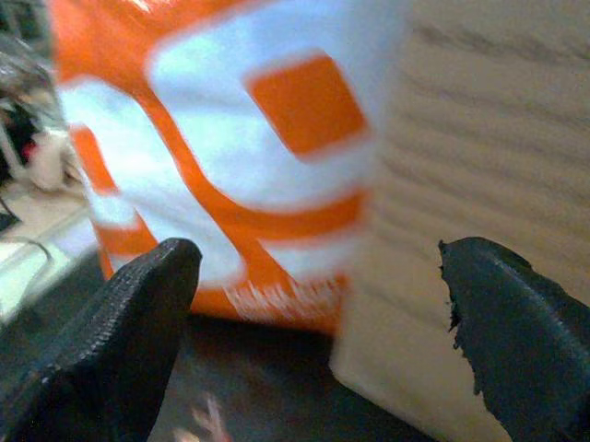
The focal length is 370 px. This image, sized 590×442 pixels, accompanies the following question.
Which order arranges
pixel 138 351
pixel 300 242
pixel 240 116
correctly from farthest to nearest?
pixel 300 242 > pixel 240 116 > pixel 138 351

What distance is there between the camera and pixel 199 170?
25.4 cm

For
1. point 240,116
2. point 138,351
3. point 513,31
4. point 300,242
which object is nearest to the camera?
point 138,351

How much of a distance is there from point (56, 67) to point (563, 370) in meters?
0.335

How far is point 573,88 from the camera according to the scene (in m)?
0.130

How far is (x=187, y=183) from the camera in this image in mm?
263

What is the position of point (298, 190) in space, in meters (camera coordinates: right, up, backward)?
(0.002, 0.017, -0.244)

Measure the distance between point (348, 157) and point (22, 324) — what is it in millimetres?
370

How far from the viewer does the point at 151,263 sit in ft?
0.261

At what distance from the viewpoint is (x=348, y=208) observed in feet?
0.827

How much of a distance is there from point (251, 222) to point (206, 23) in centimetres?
12.7

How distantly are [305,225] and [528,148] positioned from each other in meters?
0.145

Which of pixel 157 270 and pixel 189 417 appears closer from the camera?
pixel 157 270

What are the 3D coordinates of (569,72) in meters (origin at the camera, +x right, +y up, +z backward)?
(0.094, 0.050, -0.129)

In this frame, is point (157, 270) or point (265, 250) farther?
point (265, 250)

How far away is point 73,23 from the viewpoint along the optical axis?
24.7cm

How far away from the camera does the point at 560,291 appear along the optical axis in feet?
0.232

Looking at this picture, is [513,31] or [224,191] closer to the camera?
[513,31]

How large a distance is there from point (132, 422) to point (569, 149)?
16.2cm

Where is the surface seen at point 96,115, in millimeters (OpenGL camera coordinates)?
(-147, 75, -274)

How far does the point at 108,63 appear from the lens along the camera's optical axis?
0.244 metres

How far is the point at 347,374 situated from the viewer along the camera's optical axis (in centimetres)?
29.8

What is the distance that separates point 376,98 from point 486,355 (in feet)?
0.550
